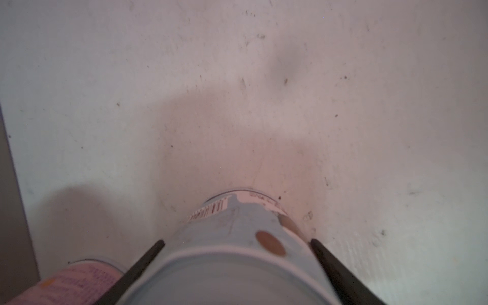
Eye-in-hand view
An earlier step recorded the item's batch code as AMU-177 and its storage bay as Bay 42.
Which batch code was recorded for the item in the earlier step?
The recorded batch code was AMU-177.
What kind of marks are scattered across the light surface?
Small dark specks and scuffs
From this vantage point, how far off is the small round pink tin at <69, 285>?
92 millimetres
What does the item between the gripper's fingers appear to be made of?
Metal
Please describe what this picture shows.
A gripper is positioned around a pale can on a light, marked surface, with part of a pinkish can visible at the lower left.
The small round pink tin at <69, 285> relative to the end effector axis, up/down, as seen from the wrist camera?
down: 14 millimetres
